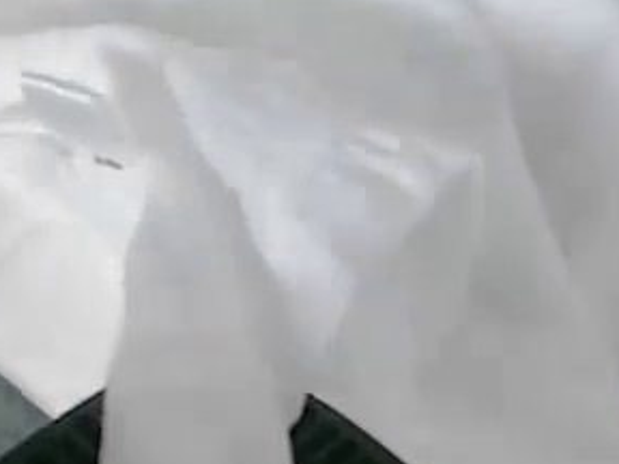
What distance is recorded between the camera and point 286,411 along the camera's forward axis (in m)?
0.120

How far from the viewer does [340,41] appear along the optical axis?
153 millimetres

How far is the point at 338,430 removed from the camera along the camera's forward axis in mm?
116

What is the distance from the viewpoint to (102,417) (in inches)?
4.49

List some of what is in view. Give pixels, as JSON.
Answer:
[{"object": "white shirt", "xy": [222, 136]}]

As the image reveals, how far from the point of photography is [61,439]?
0.109 m

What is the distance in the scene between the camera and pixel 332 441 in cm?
11.4
